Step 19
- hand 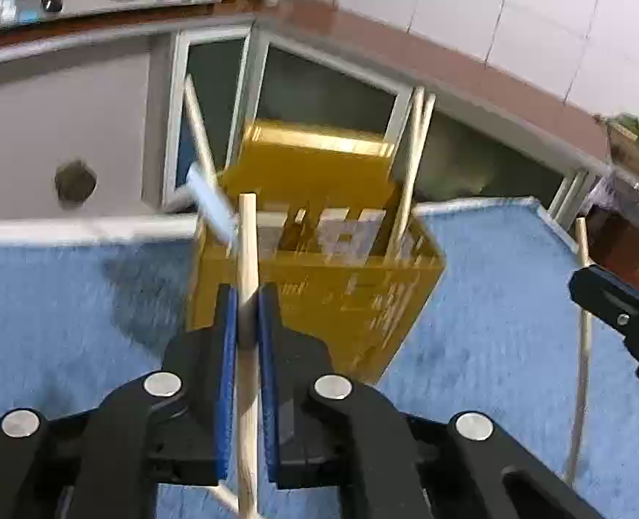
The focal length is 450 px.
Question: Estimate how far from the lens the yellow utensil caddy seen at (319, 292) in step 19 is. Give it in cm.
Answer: About 26.7cm.

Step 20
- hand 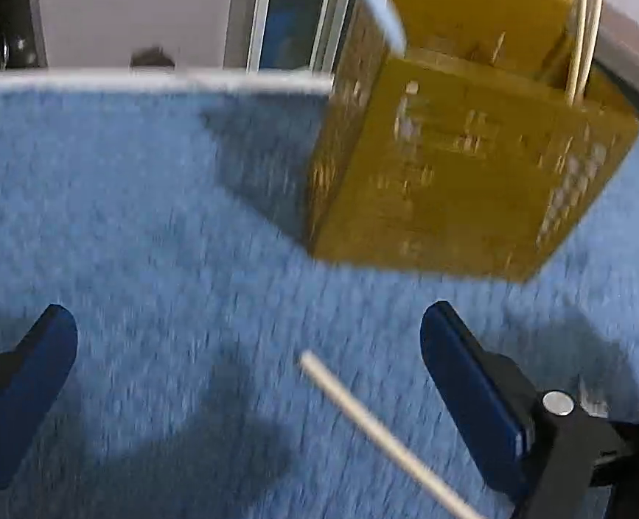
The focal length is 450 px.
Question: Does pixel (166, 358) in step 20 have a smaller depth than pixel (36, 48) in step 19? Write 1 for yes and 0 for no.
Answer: 1

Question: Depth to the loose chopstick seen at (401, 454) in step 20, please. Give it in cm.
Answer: About 19.2cm.

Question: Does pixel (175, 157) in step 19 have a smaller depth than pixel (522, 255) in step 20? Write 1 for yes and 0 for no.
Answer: 0

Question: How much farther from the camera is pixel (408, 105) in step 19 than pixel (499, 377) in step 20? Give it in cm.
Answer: 103.6cm.

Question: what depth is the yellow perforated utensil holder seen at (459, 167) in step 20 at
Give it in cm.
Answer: About 19.8cm.

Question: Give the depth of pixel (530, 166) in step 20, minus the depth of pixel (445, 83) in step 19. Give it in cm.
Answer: -87.6cm.

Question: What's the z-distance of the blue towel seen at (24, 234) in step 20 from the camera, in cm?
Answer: About 20.6cm.

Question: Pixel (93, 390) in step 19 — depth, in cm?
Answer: About 27.7cm.

